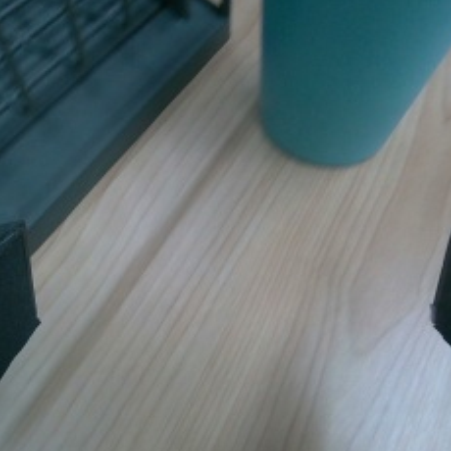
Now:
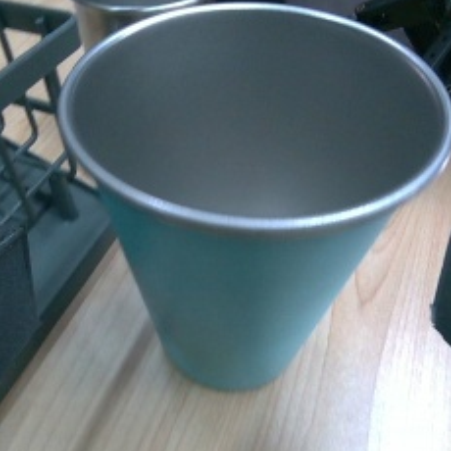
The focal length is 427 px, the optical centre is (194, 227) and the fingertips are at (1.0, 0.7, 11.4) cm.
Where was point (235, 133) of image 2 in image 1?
out of view
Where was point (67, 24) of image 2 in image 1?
out of view
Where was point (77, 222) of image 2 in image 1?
[189, 23]
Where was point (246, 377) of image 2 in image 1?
[338, 154]
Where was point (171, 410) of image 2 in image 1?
[268, 176]
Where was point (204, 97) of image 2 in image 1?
out of view
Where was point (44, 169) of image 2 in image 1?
out of view
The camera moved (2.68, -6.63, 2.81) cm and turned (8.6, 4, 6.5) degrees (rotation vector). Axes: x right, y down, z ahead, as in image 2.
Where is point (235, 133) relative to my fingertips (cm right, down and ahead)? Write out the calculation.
Same point in image 1: out of view, so can't triangulate
Depth ≈ 14.4 cm
Right of the camera = (x - centre x) · depth / focal length = (235 - 194) · 14.4 / 427 = 1.4 cm
Down from the camera = (y - centre y) · depth / focal length = (133 - 227) · 14.4 / 427 = -3.2 cm
From the fingertips = (right, down, depth) - fingertips = (1.4, -3.2, 14.4) - (1.0, 0.7, 11.4) = (0.4, -3.9, 3.0) cm
Between the fingers? no
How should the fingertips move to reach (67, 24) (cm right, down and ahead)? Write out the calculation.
Same point in image 1: out of view, so can't triangulate
Depth ≈ 13.9 cm
Right of the camera = (x - centre x) · depth / focal length = (67 - 194) · 13.9 / 427 = -4.1 cm
Down from the camera = (y - centre y) · depth / focal length = (24 - 227) · 13.9 / 427 = -6.6 cm
From the fingertips = (right, down, depth) - fingertips = (-4.1, -6.6, 13.9) - (1.0, 0.7, 11.4) = (-5.1, -7.3, 2.5) cm
Between the fingers? no
